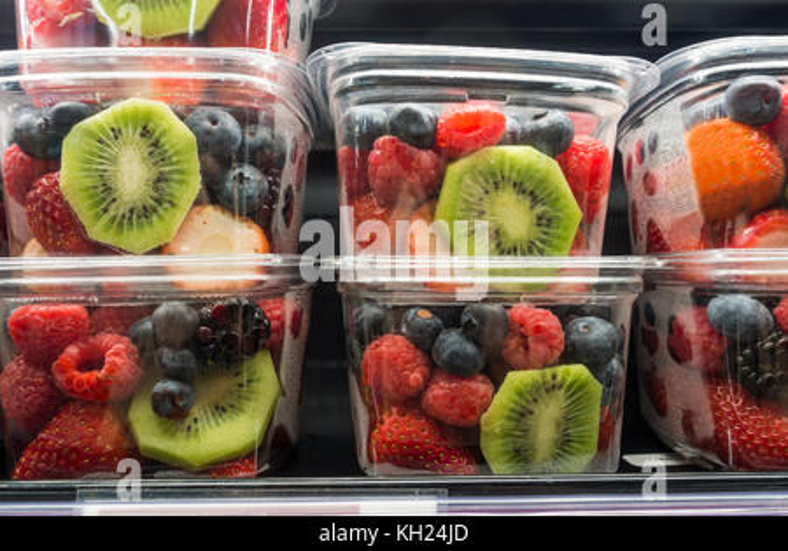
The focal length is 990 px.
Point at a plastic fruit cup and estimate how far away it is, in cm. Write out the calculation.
Pixel: (473, 146)
Edges: (337, 146), (610, 149)
Apparent size = √((610 − 337)² + (149 − 146)²) = 273 px
True size ≈ 9.0 cm
Depth = focal length × true size / apparent size = 990 × 9.0 / 273 = 32.6 cm
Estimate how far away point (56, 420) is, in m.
0.305
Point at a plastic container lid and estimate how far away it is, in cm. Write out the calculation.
Pixel: (475, 72)
Edges: (307, 62), (657, 76)
Apparent size = √((657 − 307)² + (76 − 62)²) = 350 px
True size ≈ 11.8 cm
Depth = focal length × true size / apparent size = 990 × 11.8 / 350 = 33.4 cm
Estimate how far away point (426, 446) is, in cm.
30.7
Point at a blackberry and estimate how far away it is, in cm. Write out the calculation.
Pixel: (232, 331)
Edges: (198, 341), (268, 320)
Apparent size = √((268 − 198)² + (341 − 320)²) = 73 px
True size ≈ 2.3 cm
Depth = focal length × true size / apparent size = 990 × 2.3 / 73 = 31.2 cm
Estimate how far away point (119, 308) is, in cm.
30.9
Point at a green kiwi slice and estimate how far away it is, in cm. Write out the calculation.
Pixel: (132, 174)
Edges: (126, 251), (135, 100)
Apparent size = √((135 − 126)² + (251 − 100)²) = 151 px
True size ≈ 4.8 cm
Depth = focal length × true size / apparent size = 990 × 4.8 / 151 = 31.5 cm
